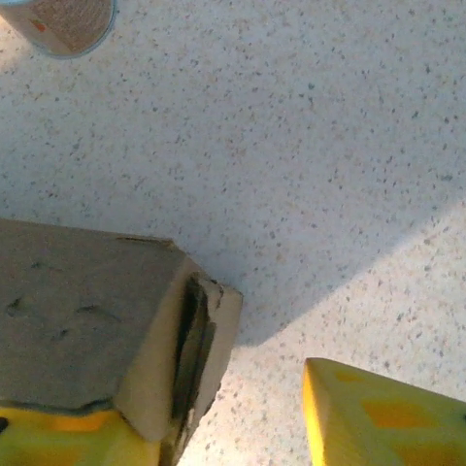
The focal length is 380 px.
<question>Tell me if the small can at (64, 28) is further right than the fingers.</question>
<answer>no</answer>
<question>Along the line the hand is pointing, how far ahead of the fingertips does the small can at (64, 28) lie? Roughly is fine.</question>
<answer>Looks like 21 centimetres.</answer>
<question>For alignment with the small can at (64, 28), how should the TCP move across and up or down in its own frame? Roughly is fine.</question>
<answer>Go 11 centimetres to the left and 9 centimetres up.</answer>
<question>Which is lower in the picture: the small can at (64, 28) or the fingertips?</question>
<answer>The fingertips are lower in the picture.</answer>
